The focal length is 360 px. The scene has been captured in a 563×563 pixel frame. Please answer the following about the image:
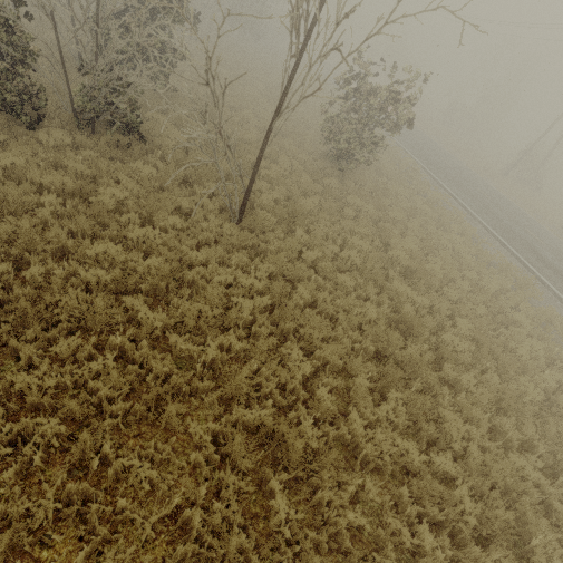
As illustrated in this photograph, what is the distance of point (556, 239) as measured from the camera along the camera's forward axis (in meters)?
21.8

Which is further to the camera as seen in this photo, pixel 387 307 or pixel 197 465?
pixel 387 307

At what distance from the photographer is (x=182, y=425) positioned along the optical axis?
17.5 ft

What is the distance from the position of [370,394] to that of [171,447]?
13.2 feet

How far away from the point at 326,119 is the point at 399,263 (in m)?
7.83

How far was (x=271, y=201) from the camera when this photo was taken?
37.1 feet

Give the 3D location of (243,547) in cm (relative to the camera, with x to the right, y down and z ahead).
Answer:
(-47, 329, 433)

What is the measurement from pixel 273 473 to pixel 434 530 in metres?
2.68

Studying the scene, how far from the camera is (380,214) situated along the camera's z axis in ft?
46.6

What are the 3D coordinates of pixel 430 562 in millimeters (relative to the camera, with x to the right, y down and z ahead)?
(1970, 3715, 4705)

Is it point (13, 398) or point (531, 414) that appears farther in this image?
point (531, 414)

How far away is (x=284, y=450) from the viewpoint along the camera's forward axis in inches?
199

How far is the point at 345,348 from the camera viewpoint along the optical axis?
7809 millimetres

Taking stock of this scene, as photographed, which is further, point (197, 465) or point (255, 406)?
point (255, 406)

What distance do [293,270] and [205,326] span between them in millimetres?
3251

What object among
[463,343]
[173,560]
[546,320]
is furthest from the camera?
[546,320]

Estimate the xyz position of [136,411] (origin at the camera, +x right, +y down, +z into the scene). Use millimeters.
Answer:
(-2111, 1899, 5099)

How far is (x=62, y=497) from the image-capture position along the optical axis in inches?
157

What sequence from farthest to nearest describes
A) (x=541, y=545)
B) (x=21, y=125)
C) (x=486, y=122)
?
(x=486, y=122) → (x=21, y=125) → (x=541, y=545)

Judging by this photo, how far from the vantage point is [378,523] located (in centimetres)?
533

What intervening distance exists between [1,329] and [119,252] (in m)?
2.37

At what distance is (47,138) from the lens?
29.8 feet

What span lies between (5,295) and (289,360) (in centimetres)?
489
